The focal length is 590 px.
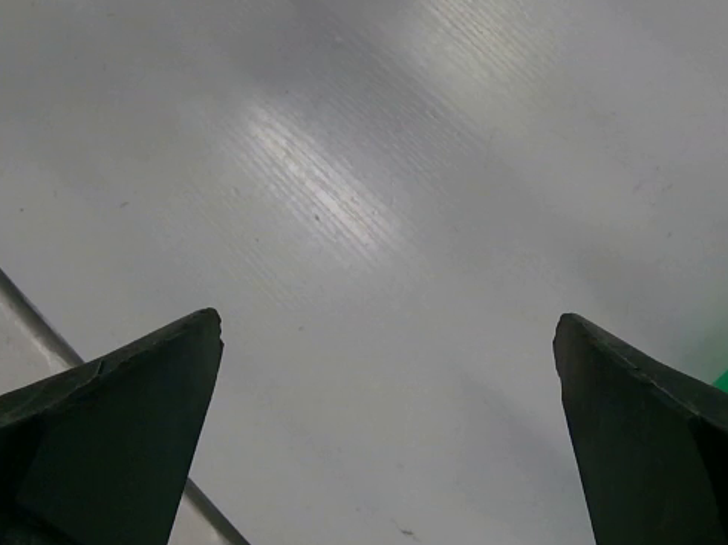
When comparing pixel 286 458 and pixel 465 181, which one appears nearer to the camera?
pixel 465 181

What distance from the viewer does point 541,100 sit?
0.293 meters

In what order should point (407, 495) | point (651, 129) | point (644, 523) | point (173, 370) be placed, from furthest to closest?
point (407, 495)
point (651, 129)
point (173, 370)
point (644, 523)

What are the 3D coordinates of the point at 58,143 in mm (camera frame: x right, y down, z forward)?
(-206, -88, 405)

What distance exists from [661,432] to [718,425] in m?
0.010

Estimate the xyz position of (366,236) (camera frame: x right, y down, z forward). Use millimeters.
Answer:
(2, -21, 337)

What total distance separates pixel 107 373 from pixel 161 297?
0.301 meters

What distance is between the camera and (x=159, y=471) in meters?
0.119

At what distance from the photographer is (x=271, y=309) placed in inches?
14.35

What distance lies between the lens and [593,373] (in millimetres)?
115

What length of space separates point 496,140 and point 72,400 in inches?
10.10

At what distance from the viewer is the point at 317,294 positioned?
1.156 feet

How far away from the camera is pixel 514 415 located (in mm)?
320

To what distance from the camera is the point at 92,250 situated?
407 mm

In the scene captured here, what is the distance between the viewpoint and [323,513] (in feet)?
1.217

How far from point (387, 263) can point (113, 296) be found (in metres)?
0.196

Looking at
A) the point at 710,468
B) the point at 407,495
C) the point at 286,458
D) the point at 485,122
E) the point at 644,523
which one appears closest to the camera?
the point at 710,468

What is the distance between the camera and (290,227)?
1.157ft

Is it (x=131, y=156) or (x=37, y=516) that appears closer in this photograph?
(x=37, y=516)

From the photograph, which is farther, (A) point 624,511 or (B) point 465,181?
(B) point 465,181

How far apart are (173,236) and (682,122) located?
0.303m

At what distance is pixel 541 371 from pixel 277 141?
201 millimetres

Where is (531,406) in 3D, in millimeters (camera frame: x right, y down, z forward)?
(92, 73, 316)
